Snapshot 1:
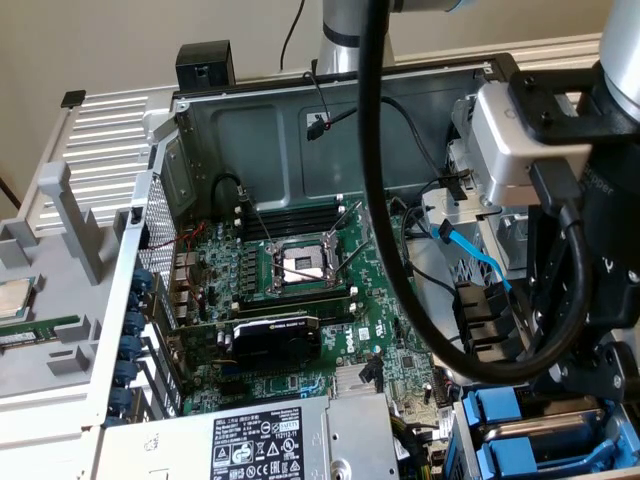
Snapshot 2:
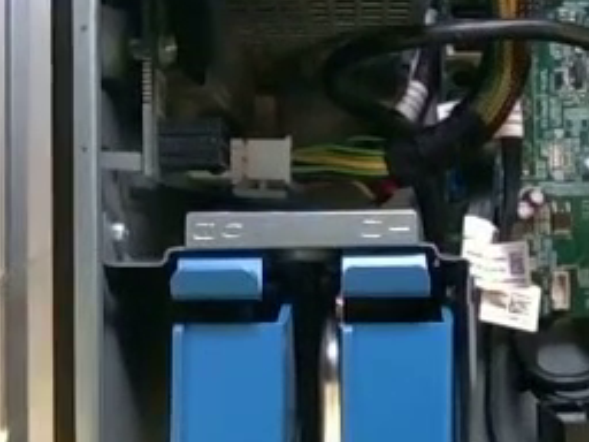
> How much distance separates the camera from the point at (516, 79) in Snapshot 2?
I'd estimate 9.3 inches.
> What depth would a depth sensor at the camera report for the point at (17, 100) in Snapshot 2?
Close to 13.8 inches.
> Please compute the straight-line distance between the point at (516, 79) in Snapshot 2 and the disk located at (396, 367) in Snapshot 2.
About 3.9 inches apart.
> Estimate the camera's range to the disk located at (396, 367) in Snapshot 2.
It's 6.8 inches away.
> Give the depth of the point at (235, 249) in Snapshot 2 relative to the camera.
Roughly 6.9 inches.
